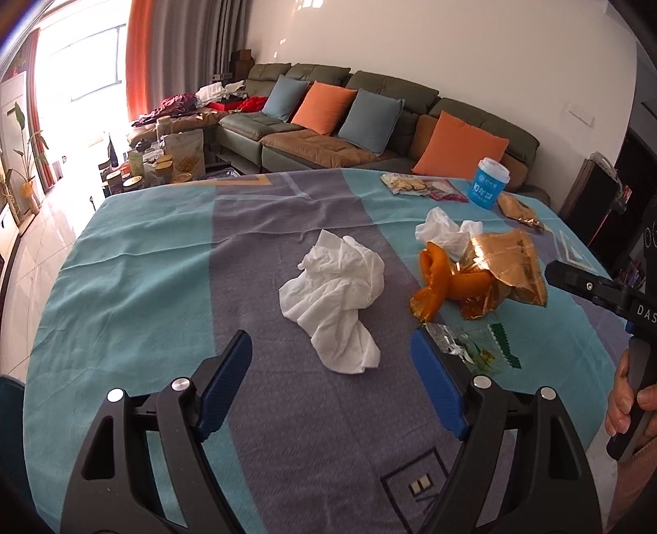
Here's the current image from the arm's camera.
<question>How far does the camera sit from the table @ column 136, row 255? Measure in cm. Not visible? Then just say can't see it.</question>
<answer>18 cm</answer>
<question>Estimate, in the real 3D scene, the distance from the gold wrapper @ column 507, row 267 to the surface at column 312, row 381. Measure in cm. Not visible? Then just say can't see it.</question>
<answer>18 cm</answer>
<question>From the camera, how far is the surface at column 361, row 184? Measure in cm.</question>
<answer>33 cm</answer>
